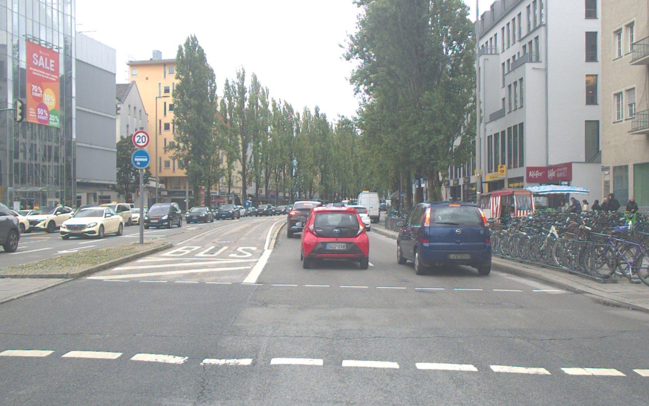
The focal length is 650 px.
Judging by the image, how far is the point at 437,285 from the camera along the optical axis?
41.2 ft

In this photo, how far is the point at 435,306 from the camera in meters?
9.96

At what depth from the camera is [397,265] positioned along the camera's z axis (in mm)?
16911

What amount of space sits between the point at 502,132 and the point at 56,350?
58.4m

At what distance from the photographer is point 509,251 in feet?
59.2

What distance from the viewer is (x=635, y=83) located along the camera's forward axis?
132 ft

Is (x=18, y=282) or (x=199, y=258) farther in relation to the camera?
(x=199, y=258)

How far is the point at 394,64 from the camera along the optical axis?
4882cm

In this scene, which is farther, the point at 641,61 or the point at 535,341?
the point at 641,61

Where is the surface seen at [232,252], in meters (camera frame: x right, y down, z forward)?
(-2.94, 1.51, 20.82)

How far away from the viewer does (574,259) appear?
16.8 meters

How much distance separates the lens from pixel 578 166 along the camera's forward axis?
161 ft

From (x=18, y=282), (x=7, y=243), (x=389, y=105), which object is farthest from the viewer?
(x=389, y=105)

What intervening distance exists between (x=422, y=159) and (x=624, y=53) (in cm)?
1644

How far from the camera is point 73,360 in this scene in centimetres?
646

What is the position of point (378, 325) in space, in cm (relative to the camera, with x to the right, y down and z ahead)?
(69, 149, 837)

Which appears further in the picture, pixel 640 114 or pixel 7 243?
pixel 640 114

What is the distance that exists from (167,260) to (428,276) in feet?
24.2

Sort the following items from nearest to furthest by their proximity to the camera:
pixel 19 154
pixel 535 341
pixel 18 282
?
1. pixel 535 341
2. pixel 18 282
3. pixel 19 154

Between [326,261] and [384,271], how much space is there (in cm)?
139

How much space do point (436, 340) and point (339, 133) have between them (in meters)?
45.7

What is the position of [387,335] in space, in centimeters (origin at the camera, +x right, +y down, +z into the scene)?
(76, 151, 783)

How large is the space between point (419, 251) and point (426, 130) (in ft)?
118
